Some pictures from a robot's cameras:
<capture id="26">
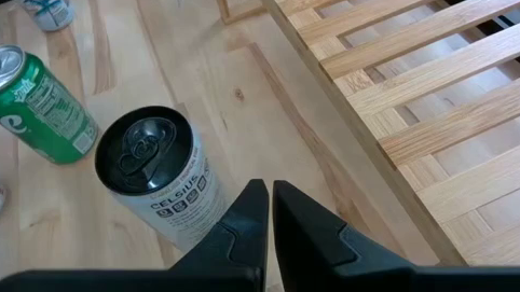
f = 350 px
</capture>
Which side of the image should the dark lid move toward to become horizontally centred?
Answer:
right
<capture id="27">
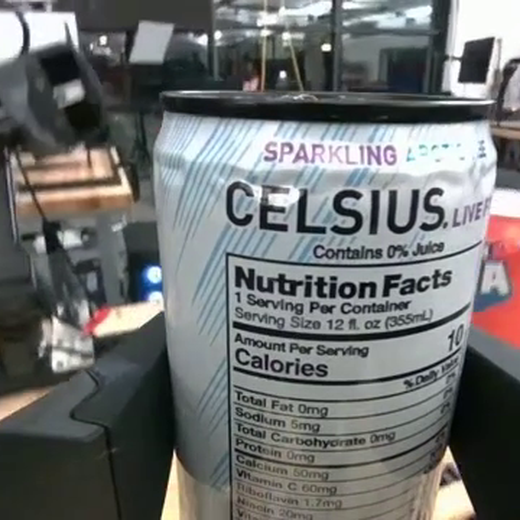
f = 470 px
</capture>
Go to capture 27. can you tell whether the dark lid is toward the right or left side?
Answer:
right
